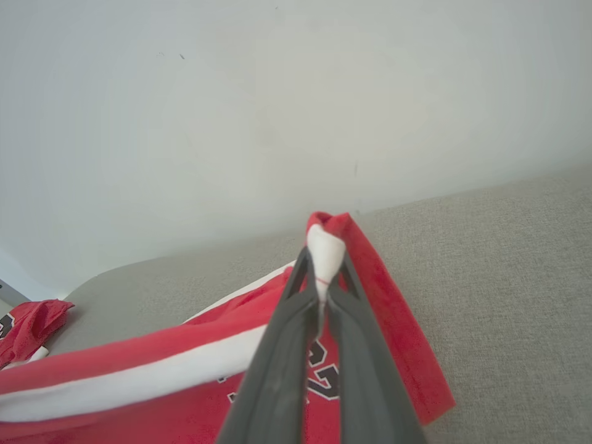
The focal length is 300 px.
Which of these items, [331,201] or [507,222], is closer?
[507,222]

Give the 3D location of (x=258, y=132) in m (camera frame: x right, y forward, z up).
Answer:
(-0.058, 0.480, 0.140)

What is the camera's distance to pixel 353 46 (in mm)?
365

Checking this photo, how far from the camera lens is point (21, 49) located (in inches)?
20.36

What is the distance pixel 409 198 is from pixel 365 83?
195mm

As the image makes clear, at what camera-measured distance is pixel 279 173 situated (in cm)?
51.8

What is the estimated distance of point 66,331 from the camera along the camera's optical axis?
1.509 ft

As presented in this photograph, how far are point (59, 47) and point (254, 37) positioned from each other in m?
0.331

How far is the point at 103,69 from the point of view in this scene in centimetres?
49.3

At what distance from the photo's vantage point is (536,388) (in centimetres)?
14.9

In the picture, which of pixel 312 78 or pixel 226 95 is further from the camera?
pixel 226 95

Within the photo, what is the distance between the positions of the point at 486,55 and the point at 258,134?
0.327 metres

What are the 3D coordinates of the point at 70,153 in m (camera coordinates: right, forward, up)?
(-0.440, 0.634, 0.135)

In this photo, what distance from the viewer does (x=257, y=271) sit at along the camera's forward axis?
0.355m

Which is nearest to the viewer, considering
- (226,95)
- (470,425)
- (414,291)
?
(470,425)

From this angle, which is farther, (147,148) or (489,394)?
(147,148)

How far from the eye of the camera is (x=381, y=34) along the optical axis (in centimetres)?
34.8

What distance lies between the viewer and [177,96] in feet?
1.583

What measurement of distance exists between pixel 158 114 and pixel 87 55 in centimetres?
12.9

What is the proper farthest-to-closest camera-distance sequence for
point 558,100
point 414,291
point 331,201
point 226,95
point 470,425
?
point 331,201, point 226,95, point 558,100, point 414,291, point 470,425

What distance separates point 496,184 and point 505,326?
317mm

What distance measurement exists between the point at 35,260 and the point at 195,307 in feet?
2.956

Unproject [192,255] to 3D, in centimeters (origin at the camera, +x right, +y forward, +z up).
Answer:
(-15.3, 47.2, -5.0)
